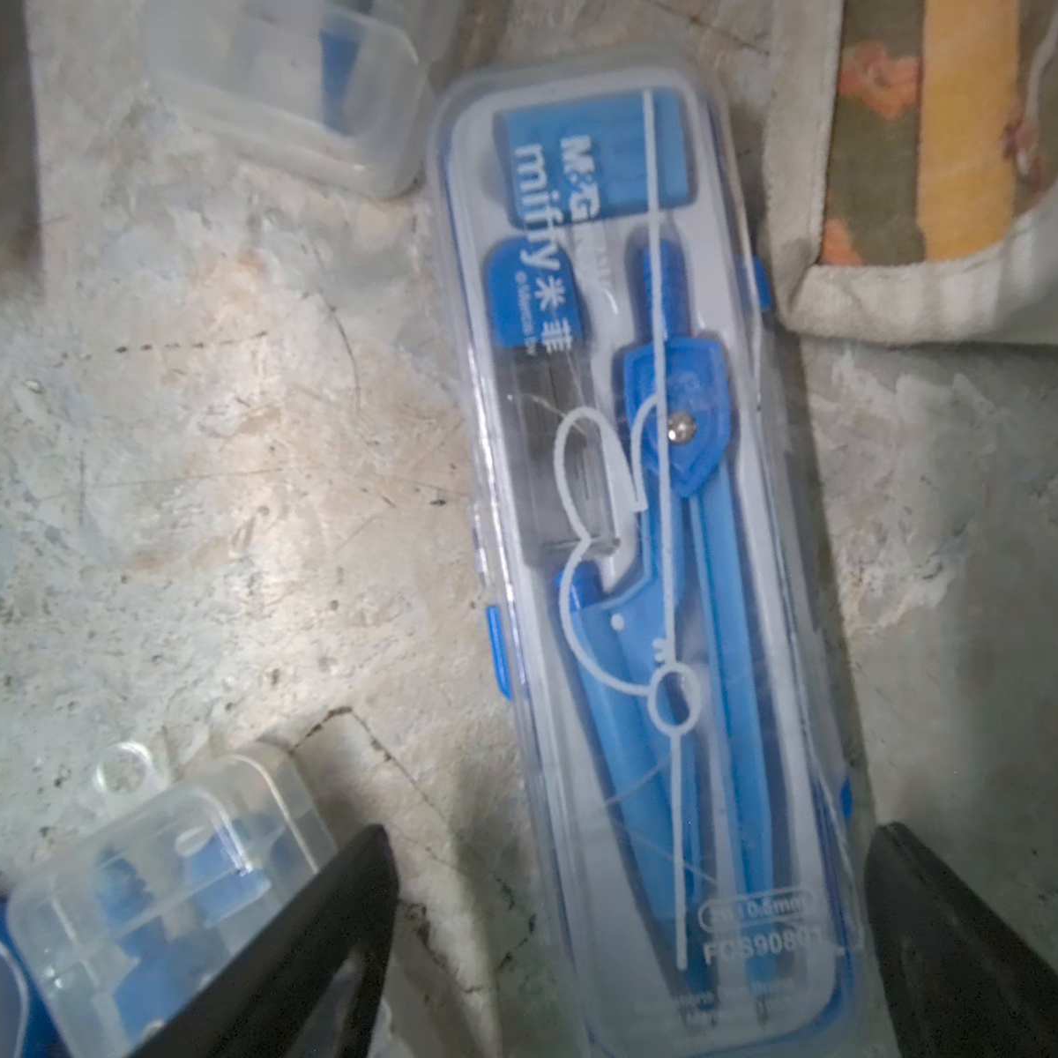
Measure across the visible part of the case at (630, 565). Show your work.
True size ≈ 5.2 cm
Edges: (490, 590), (795, 537)
Size in the image = √((795 - 490)² + (590 - 537)²) = 310 px
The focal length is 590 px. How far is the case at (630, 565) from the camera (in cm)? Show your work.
Depth = focal length · true size / size in the image = 590 · 5.2 / 310 = 9.9 cm
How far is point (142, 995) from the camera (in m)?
0.097
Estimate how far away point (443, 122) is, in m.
0.101
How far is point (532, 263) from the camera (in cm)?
9.9
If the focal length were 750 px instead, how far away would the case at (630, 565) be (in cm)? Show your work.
Depth = focal length · true size / size in the image = 750 · 5.2 / 310 = 12.6 cm
